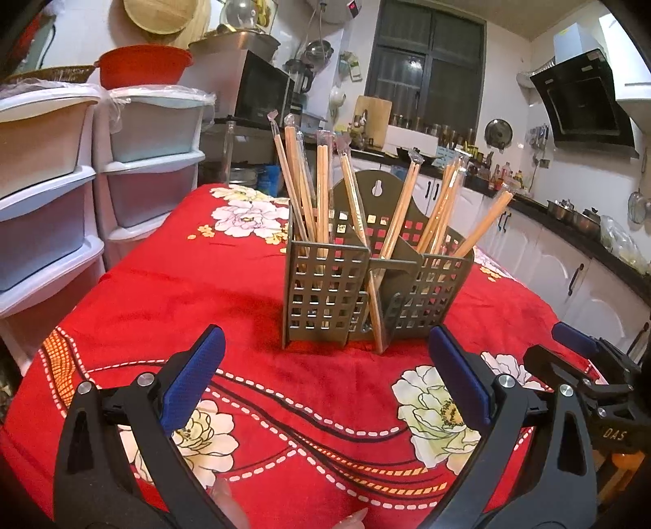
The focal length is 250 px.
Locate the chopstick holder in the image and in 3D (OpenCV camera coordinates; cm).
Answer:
(366, 285), at (3.7, 2.2, 22.0)

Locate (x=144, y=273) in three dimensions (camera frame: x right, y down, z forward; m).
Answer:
(-0.238, 0.018, 0.270)

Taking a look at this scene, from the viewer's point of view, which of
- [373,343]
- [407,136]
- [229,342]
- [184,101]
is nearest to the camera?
[229,342]

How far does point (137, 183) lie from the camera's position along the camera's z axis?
0.452 m

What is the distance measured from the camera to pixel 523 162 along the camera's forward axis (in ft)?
5.513

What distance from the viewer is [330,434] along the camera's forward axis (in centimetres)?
15.1

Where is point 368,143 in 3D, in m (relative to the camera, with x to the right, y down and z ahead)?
(0.392, -1.054, 2.074)

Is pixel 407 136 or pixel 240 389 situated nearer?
pixel 240 389

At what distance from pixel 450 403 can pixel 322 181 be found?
0.244 meters

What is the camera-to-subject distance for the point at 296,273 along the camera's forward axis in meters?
0.199

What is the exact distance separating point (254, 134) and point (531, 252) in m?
1.327

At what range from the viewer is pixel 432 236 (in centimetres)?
25.7

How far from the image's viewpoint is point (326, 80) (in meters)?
1.723

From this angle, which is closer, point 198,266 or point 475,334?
point 475,334

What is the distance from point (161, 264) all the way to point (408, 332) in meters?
0.329

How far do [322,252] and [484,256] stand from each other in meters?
0.571

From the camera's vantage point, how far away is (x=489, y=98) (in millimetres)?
1647

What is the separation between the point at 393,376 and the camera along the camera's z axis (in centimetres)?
20.5
